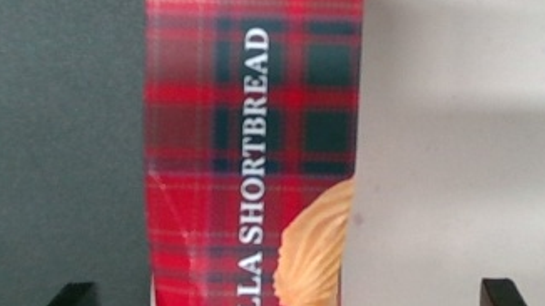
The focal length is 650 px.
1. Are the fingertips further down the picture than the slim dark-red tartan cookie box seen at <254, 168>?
Yes.
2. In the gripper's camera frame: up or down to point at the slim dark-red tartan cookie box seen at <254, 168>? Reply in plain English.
Direction: up.
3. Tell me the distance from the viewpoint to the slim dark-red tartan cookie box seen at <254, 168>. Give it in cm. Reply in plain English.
Close to 11.8 centimetres.
